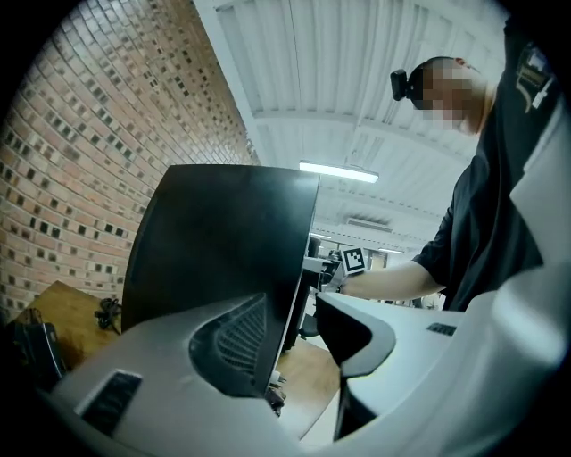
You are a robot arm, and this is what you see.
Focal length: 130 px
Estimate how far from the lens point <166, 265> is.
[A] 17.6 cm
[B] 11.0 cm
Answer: A
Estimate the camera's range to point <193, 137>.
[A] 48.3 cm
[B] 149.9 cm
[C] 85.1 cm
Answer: C
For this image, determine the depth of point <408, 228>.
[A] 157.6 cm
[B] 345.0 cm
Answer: B
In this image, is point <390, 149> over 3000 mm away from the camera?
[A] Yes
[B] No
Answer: B
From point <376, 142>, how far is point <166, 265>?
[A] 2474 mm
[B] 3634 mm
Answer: A
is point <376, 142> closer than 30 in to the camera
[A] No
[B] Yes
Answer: A
